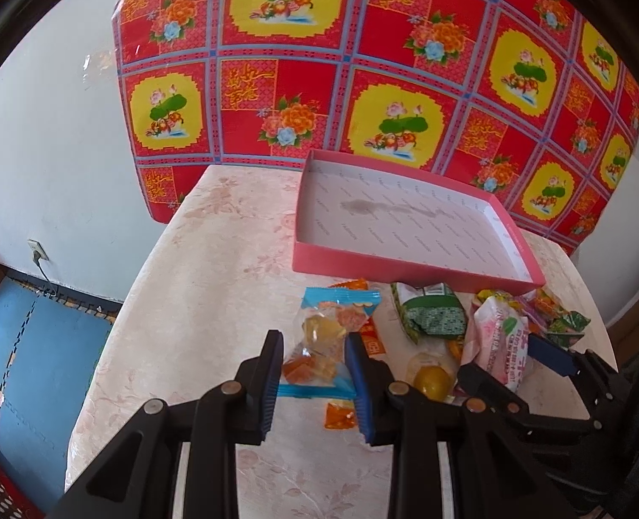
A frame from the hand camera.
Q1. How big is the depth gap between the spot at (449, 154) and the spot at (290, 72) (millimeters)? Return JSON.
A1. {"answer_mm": 62}

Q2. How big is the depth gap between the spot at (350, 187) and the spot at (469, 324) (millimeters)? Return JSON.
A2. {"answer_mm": 155}

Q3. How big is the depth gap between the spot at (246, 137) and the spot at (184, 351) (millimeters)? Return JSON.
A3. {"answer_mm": 147}

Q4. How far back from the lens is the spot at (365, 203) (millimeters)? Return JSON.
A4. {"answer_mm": 289}

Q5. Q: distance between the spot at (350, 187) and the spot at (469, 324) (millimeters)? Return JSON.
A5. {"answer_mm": 214}

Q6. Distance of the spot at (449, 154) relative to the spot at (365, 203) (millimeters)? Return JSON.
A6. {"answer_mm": 143}

